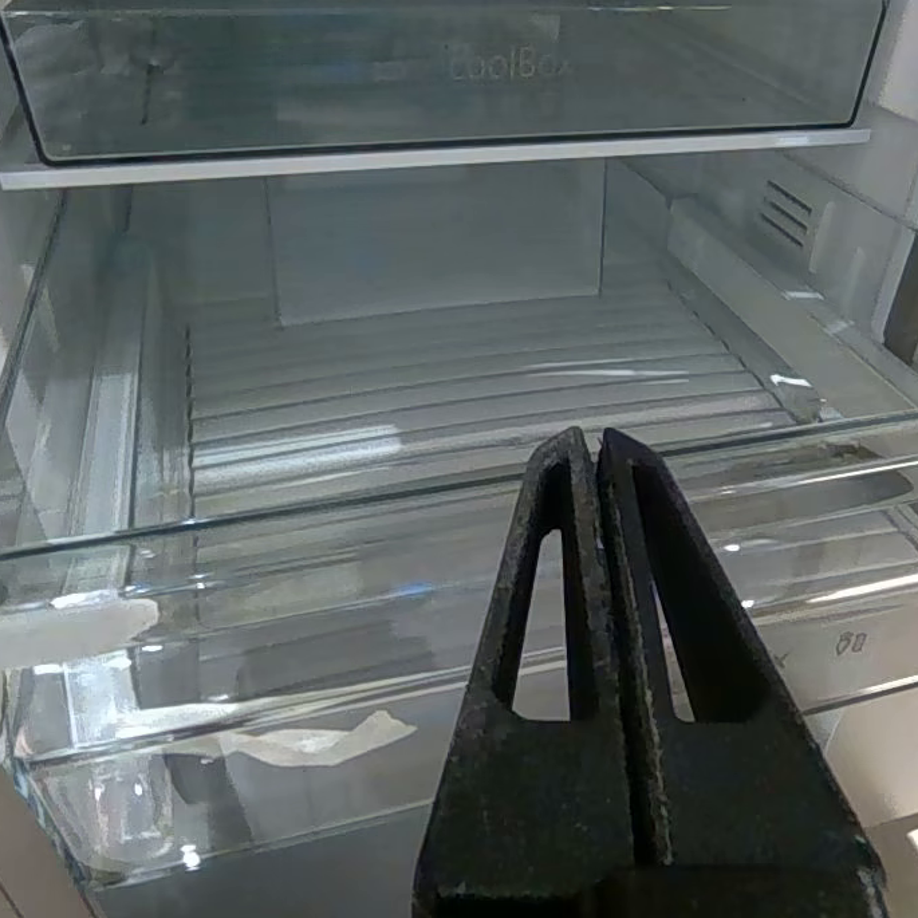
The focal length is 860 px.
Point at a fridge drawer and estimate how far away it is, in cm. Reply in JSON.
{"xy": [186, 78], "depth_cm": 37.9}
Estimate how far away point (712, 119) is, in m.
0.46
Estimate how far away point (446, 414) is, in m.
0.52
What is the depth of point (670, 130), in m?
0.45
